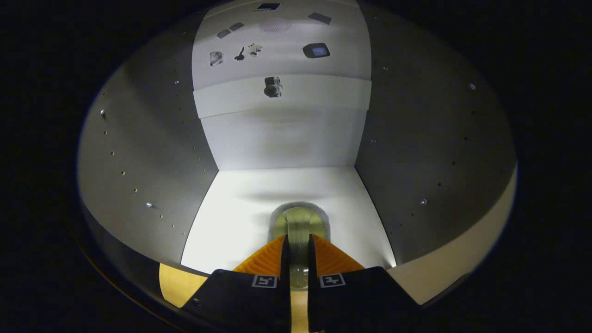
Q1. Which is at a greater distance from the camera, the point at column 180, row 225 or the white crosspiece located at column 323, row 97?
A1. the white crosspiece located at column 323, row 97

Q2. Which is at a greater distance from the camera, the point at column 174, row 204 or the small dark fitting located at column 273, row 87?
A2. the small dark fitting located at column 273, row 87

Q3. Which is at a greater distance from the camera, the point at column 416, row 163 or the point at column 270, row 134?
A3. the point at column 270, row 134

